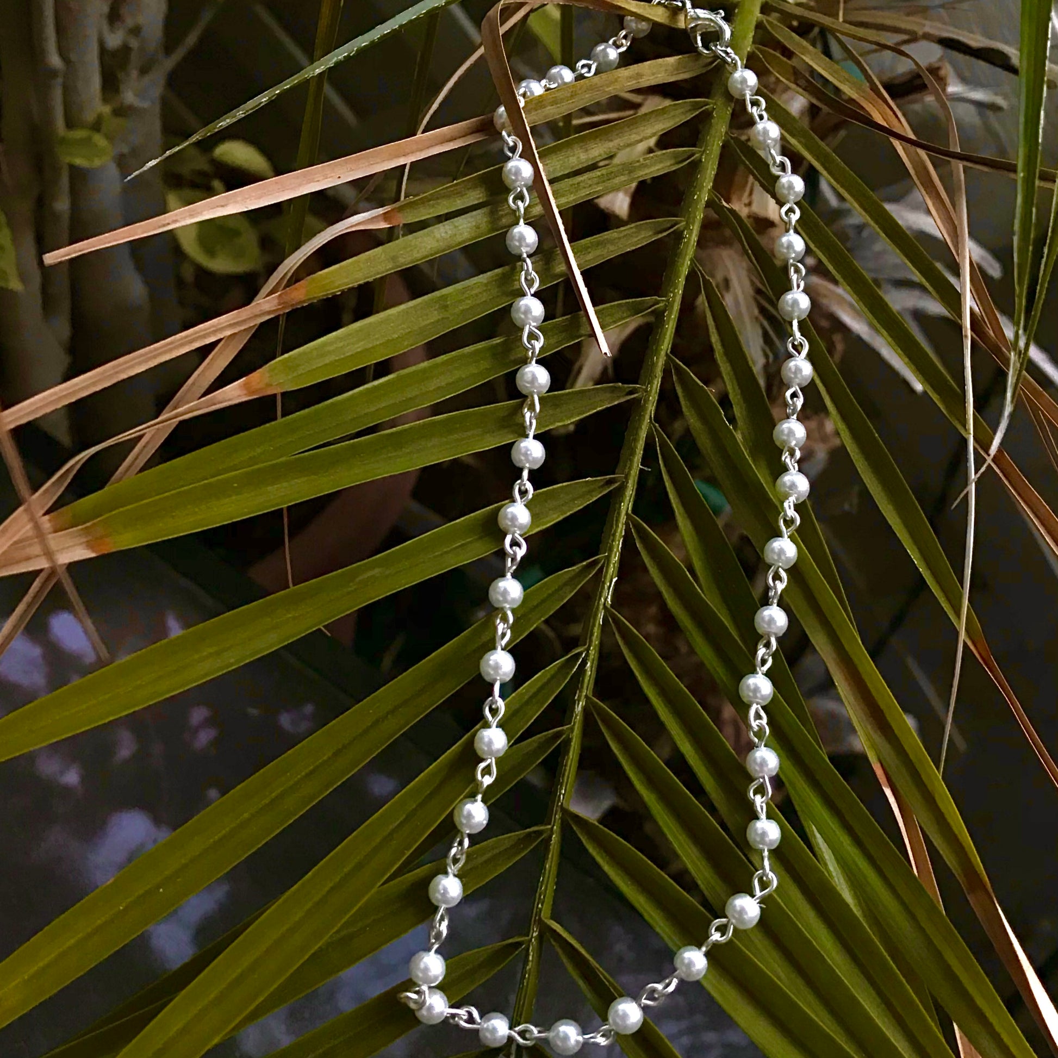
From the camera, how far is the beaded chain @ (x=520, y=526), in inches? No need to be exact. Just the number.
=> 10
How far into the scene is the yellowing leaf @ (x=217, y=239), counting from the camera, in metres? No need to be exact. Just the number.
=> 0.35
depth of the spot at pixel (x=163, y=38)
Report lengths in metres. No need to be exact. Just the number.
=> 0.33
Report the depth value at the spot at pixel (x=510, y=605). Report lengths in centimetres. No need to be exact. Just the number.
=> 25
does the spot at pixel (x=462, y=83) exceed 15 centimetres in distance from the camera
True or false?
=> True
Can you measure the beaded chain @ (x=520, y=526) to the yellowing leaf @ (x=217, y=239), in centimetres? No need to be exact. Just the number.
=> 16
